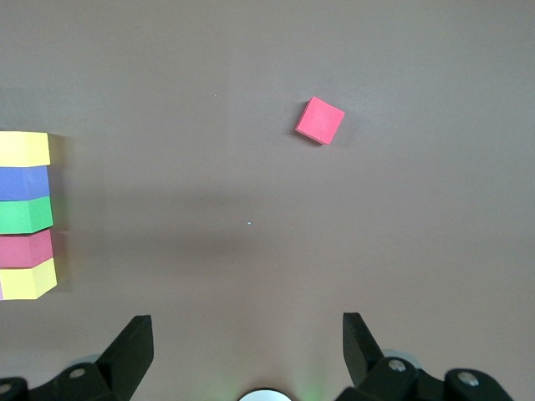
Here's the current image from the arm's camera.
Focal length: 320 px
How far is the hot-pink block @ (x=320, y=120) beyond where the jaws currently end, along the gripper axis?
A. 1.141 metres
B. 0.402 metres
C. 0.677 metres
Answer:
B
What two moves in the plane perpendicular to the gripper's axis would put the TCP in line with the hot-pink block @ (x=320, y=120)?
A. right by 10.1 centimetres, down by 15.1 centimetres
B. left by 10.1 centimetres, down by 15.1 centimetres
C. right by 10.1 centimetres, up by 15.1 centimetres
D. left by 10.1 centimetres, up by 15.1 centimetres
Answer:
C
